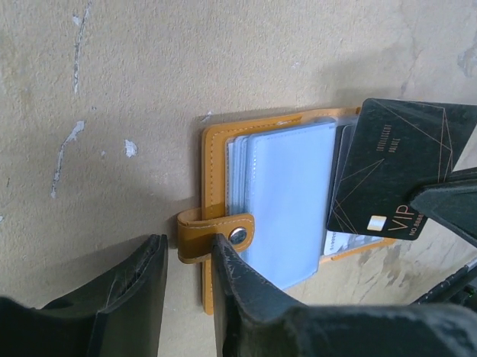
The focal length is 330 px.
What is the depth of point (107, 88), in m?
0.12
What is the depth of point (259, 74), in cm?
15.2
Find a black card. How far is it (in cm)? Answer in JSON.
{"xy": [413, 133], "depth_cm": 16.5}
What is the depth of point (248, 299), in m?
0.08
